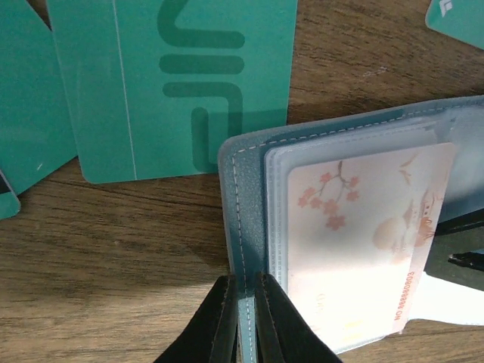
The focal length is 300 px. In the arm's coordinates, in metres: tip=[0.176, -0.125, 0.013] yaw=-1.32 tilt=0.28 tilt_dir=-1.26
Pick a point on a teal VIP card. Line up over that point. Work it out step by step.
Teal VIP card: at (169, 77)
Going straight down, the gripper lands at: (246, 292)
Error right in the picture: about -0.016 m
Error up in the picture: about 0.065 m
Picture right, in the arm's axes = (cos(yaw), sin(yaw)) = (cos(-1.32), sin(-1.32)) = (0.248, -0.969)
Picture up, in the arm's axes = (-sin(yaw), cos(yaw)) = (0.969, 0.248)
Move = error right * picture right + error up * picture up = -0.016 * (0.248, -0.969) + 0.065 * (0.969, 0.248) = (0.059, 0.032) m
New position = tip + move = (0.176, -0.125) + (0.059, 0.032) = (0.235, -0.093) m
Distance to move = sqrt(0.059^2 + 0.032^2) = 0.067 m
Lined up to begin with (within 0.02 m)? 0.067 >= 0.02, so no
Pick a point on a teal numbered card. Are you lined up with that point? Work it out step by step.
Teal numbered card: at (38, 145)
Going straight down, the gripper lands at: (246, 292)
Error right in the picture: about -0.048 m
Error up in the picture: about 0.051 m
Picture right, in the arm's axes = (cos(yaw), sin(yaw)) = (cos(-1.32), sin(-1.32)) = (0.248, -0.969)
Picture up, in the arm's axes = (-sin(yaw), cos(yaw)) = (0.969, 0.248)
Move = error right * picture right + error up * picture up = -0.048 * (0.248, -0.969) + 0.051 * (0.969, 0.248) = (0.038, 0.059) m
New position = tip + move = (0.176, -0.125) + (0.038, 0.059) = (0.214, -0.066) m
Distance to move = sqrt(0.038^2 + 0.059^2) = 0.070 m
Lined up (within 0.02 m)? 0.070 >= 0.02, so no
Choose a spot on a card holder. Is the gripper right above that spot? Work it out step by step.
Card holder: at (451, 119)
Going straight down, the gripper lands at: (246, 292)
Error right in the picture: about 0.068 m
Error up in the picture: about 0.051 m
Picture right, in the arm's axes = (cos(yaw), sin(yaw)) = (cos(-1.32), sin(-1.32)) = (0.248, -0.969)
Picture up, in the arm's axes = (-sin(yaw), cos(yaw)) = (0.969, 0.248)
Move = error right * picture right + error up * picture up = 0.068 * (0.248, -0.969) + 0.051 * (0.969, 0.248) = (0.066, -0.053) m
New position = tip + move = (0.176, -0.125) + (0.066, -0.053) = (0.242, -0.178) m
Distance to move = sqrt(0.066^2 + (-0.053)^2) = 0.085 m
Lined up (within 0.02 m)? 0.085 >= 0.02, so no
